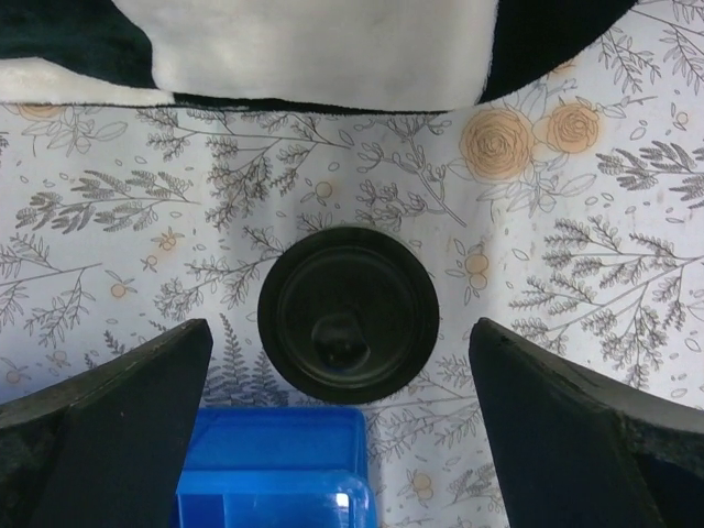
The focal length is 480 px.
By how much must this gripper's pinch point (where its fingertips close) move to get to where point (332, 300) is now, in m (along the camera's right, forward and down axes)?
(-0.002, 0.010, -0.008)

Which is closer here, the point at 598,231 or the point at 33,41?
the point at 33,41

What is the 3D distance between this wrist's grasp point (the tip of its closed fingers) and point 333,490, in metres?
0.081

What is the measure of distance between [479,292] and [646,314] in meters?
0.092

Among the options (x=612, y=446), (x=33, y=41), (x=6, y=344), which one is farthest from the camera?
(x=6, y=344)

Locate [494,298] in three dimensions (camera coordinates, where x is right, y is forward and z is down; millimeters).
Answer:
(79, 266, 19)

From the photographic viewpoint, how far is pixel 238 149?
266mm

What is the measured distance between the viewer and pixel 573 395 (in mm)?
85

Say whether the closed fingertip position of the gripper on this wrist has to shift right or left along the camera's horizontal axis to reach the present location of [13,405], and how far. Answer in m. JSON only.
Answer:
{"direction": "left", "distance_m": 0.055}

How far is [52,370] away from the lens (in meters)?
0.280

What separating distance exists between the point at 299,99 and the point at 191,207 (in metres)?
0.091

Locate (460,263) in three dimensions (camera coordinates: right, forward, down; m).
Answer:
(0.060, 0.265, 0.000)

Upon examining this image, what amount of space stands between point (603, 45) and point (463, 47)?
0.364 ft

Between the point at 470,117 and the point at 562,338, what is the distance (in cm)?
13.2

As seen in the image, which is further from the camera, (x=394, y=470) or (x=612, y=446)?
(x=394, y=470)

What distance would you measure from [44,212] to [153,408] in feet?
0.741

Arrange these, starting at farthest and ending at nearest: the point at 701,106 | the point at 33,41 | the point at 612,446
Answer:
1. the point at 701,106
2. the point at 33,41
3. the point at 612,446

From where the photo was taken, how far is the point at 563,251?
0.262 metres

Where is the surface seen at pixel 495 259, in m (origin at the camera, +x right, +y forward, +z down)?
(0.079, 0.264, -0.003)

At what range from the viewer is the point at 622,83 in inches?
10.00

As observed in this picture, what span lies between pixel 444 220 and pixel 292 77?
11.4 cm

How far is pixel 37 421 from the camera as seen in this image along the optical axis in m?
0.068

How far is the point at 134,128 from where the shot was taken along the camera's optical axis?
0.876 feet

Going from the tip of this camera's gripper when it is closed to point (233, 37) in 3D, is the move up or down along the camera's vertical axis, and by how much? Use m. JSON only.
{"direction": "up", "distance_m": 0.102}

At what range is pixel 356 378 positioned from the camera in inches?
6.34

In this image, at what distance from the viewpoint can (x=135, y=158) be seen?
268 millimetres
